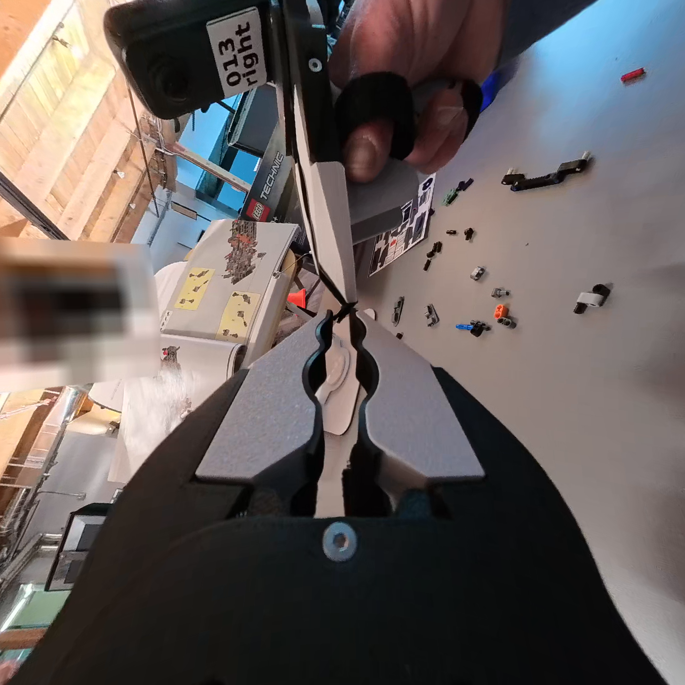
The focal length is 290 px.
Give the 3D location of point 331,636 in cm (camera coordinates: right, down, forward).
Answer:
(-0.1, 4.1, 4.0)

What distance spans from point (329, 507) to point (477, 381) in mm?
289

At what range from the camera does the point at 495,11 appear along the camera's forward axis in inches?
5.73

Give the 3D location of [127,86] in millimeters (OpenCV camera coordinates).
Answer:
(-3432, -4100, 4597)

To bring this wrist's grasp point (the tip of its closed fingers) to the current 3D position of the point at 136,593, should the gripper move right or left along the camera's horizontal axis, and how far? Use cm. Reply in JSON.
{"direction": "left", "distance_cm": 3.1}

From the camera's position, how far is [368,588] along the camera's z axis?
0.144ft

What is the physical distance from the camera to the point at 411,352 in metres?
0.102

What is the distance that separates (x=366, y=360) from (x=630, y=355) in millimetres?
206

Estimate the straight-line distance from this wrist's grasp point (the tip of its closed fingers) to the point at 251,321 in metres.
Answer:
0.324

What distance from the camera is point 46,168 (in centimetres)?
353.3

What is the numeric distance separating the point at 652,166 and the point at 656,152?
12mm

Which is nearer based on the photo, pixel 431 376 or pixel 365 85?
pixel 431 376

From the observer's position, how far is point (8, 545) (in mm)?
4800

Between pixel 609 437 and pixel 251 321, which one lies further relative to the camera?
pixel 251 321

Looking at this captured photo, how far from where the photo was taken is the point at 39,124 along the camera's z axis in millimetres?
3421

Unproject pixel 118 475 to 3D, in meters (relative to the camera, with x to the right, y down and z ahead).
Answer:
(-0.335, 0.198, 0.430)

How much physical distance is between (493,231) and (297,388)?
1.132 feet

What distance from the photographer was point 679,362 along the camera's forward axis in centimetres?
17.2

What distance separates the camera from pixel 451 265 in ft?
1.236

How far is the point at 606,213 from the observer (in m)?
0.236

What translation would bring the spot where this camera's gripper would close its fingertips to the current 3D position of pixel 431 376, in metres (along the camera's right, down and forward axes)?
(0.028, 0.026, -0.060)

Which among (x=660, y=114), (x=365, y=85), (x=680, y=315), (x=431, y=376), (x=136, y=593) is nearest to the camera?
(x=136, y=593)

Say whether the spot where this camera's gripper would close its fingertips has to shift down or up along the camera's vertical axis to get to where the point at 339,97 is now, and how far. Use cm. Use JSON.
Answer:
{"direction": "up", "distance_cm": 9.9}

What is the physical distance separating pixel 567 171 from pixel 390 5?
0.785 ft

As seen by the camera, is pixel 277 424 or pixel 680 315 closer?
pixel 277 424

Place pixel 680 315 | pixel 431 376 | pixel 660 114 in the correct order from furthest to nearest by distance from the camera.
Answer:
pixel 660 114
pixel 680 315
pixel 431 376

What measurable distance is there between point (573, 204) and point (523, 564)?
325 mm
